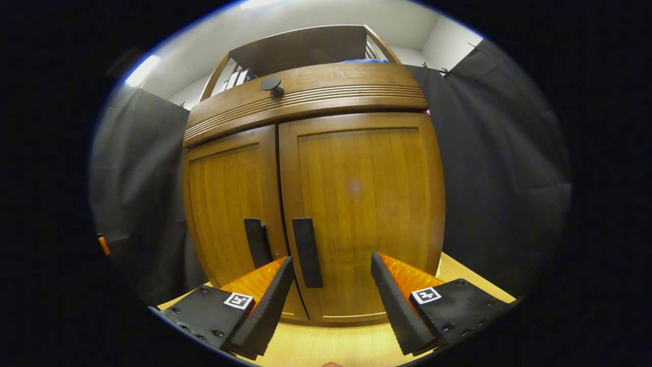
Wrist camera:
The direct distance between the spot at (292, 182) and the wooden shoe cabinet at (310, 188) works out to 3 centimeters.
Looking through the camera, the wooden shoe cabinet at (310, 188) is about 26 centimeters away.
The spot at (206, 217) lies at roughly 27 centimeters from the camera.
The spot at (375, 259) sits 13 centimeters from the camera.
